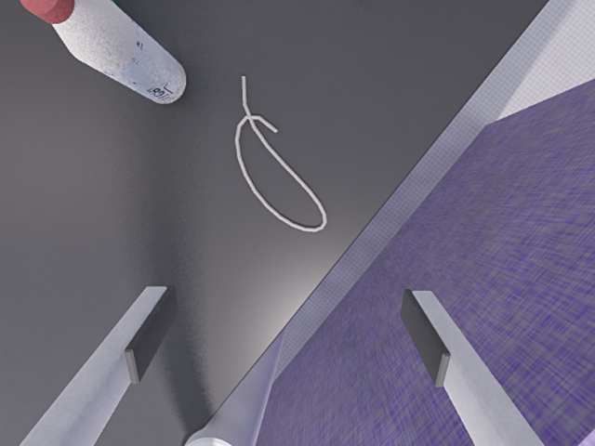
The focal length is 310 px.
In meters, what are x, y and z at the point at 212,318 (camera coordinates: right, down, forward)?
(-0.108, 0.121, 0.398)

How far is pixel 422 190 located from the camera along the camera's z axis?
1049mm

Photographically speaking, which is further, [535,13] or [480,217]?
[480,217]

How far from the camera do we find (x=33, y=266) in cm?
41.3

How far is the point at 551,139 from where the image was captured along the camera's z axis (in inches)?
23.26

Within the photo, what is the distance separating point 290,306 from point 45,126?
38.0 centimetres

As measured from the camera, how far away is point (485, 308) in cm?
43.7

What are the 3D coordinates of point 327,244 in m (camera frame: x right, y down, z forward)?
(0.036, 0.026, 0.378)

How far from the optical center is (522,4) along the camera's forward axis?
0.338 metres

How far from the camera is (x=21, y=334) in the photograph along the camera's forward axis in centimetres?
42.3

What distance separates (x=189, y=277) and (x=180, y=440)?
0.729 ft

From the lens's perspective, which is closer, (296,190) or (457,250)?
(296,190)

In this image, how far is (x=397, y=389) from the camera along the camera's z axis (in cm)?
48.7

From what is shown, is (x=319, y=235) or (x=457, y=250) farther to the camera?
(x=457, y=250)

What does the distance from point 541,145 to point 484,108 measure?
0.473 metres

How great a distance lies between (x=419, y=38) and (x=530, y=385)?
14.86 inches

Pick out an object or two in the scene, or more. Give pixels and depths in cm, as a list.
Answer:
- bottle [113, 45]: 25.7 cm

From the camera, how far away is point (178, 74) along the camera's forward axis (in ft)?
1.162
